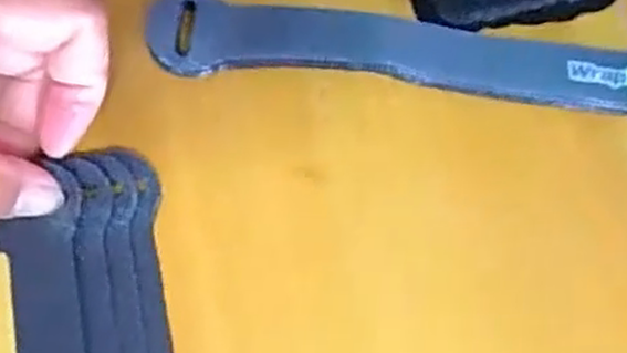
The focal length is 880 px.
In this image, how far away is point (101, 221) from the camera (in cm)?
25.0

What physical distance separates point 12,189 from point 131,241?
0.119 feet

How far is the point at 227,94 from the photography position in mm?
279

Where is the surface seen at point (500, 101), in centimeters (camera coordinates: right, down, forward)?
(6.0, -2.4, 28.0)

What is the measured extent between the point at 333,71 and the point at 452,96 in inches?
1.54

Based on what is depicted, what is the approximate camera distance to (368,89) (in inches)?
10.99

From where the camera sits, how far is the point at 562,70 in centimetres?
27.8

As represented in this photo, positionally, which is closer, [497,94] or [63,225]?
[63,225]

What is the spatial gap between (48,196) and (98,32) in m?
0.049

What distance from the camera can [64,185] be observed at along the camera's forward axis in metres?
0.253

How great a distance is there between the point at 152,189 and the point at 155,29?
0.052 m

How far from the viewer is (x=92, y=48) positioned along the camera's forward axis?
23.8 centimetres

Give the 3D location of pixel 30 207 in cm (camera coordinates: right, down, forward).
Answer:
(-8.0, 0.9, 24.6)

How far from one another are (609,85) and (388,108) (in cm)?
7.0

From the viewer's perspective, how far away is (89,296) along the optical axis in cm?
24.2

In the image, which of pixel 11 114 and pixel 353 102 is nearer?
pixel 11 114

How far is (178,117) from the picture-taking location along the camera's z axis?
274 millimetres

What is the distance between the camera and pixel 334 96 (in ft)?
0.914

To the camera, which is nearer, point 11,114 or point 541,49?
point 11,114

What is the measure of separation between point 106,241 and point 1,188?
0.033 m

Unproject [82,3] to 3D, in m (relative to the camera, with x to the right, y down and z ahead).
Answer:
(-0.062, -0.046, 0.233)
